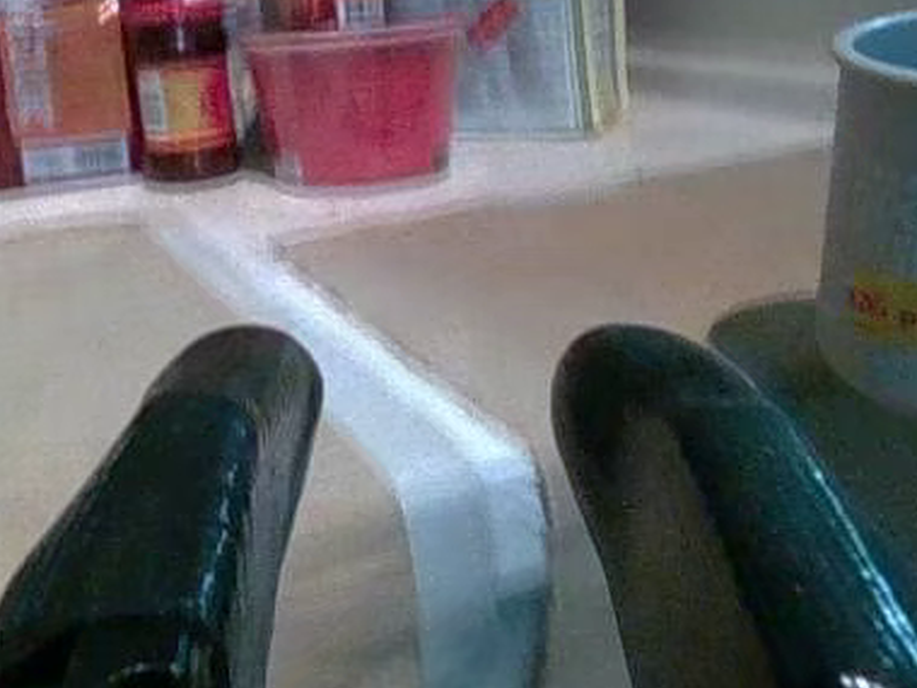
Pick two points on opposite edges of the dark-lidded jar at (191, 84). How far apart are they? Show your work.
Real span ≈ 5.6 cm
Opposite edges: (133, 91), (226, 81)
Span in pixels = √((226 - 133)² + (91 - 81)²) = 94 px
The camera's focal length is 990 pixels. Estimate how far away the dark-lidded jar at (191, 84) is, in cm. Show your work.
Distance = focal length · real span / span in pixels = 990 · 5.6 / 94 = 59.0 cm
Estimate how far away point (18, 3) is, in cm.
58.2
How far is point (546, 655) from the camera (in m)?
0.281
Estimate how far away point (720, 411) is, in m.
0.076
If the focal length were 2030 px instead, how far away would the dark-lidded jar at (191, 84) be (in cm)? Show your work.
Distance = focal length · real span / span in pixels = 2030 · 5.6 / 94 = 120.9 cm
